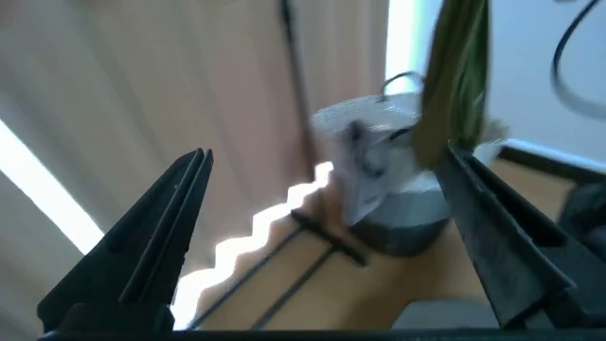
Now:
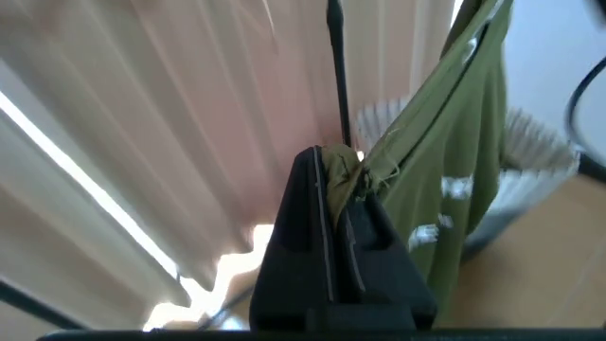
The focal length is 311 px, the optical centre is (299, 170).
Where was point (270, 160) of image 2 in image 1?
[234, 165]
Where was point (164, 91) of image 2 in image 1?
[123, 89]
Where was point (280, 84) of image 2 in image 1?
[239, 87]
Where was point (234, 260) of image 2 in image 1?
[203, 274]
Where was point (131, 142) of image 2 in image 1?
[88, 142]
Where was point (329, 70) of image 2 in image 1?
[285, 75]
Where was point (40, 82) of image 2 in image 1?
out of view
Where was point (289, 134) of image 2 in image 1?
[251, 139]
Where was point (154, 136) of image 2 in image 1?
[114, 136]
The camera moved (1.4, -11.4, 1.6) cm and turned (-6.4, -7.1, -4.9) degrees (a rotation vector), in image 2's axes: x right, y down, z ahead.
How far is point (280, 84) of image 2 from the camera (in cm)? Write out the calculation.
Same point in image 1: (239, 87)
Lens distortion: small
Without the rotation = (239, 87) rotated by (6.4, 7.1, 4.9) degrees = (286, 47)
Shift in y = 47 - 84 = -37 px
Pixels from centre = 47 - 170 = -123 px
Depth = (focal length * move down - pixels from centre * move ahead) / shift = (311 * (-11.4) - (-123) * 1.6) / (-37) = (-3545.4 - (-196.8)) / (-37) = -3348.6 / (-37) = 90.5 cm
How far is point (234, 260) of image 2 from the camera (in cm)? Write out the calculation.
Same point in image 1: (203, 274)
Lens distortion: small
Without the rotation = (203, 274) rotated by (6.4, 7.1, 4.9) degrees = (239, 228)
Shift in y = 228 - 260 = -32 px
Pixels from centre = 228 - 170 = 58 px
Depth = (focal length * move down - pixels from centre * move ahead) / shift = (311 * (-11.4) - 58 * 1.6) / (-32) = (-3545.4 - 92.8) / (-32) = -3638.2 / (-32) = 113.7 cm
